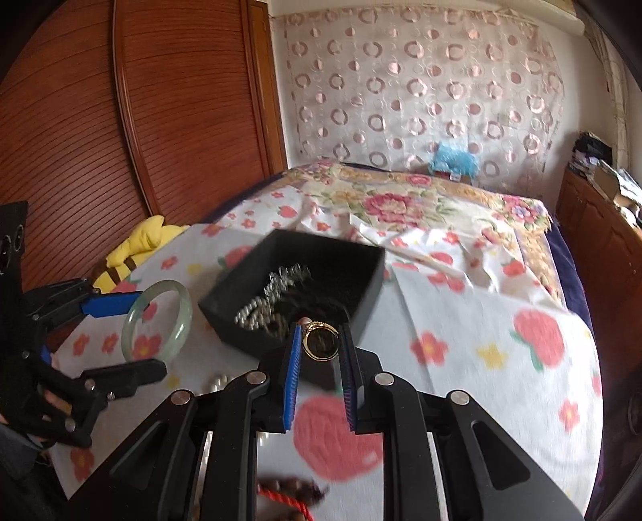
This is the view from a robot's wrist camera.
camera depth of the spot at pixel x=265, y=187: 1121mm
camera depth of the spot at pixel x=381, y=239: 793mm
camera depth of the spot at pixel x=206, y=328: 244mm
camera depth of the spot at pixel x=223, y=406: 63mm
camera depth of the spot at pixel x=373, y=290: 206mm
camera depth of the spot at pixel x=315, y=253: 266mm
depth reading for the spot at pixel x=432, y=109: 1425mm
